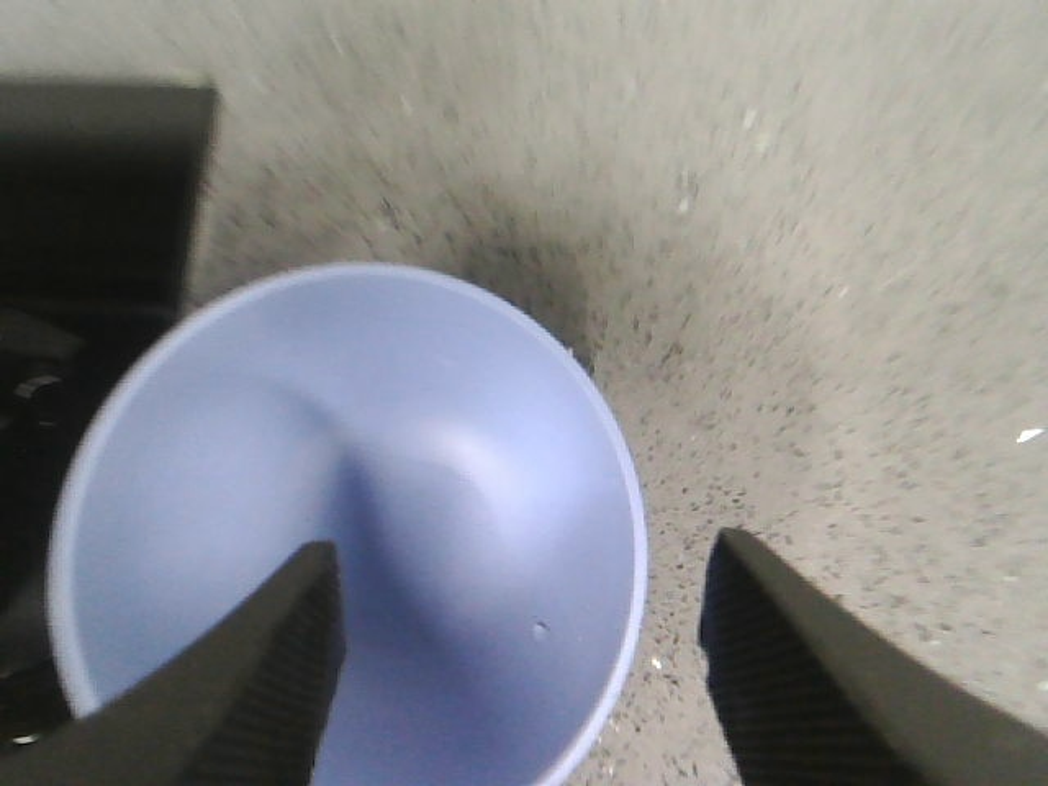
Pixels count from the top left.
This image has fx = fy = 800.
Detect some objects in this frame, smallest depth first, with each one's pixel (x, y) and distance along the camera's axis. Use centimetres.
- light purple bowl: [478, 496]; 25.8 cm
- black plastic object: [100, 180]; 31.3 cm

